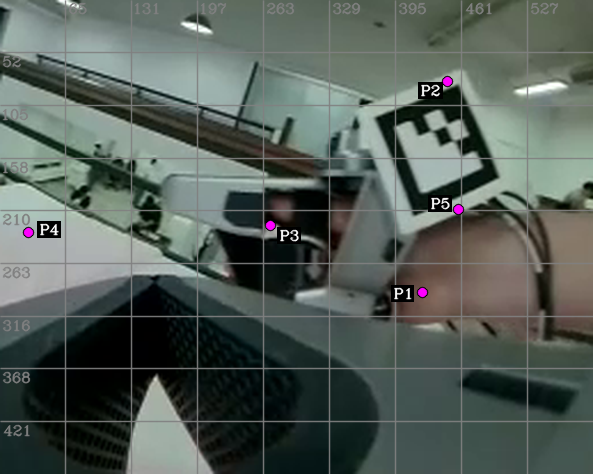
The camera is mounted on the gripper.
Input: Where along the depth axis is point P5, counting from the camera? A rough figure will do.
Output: 7 inches.
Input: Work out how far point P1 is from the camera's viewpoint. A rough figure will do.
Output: 9 inches.
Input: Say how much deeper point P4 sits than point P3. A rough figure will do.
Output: 9 inches.
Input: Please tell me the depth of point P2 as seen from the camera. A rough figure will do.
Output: 7 inches.
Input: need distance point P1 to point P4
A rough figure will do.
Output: 20 inches.
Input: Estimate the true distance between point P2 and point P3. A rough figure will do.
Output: 5 inches.
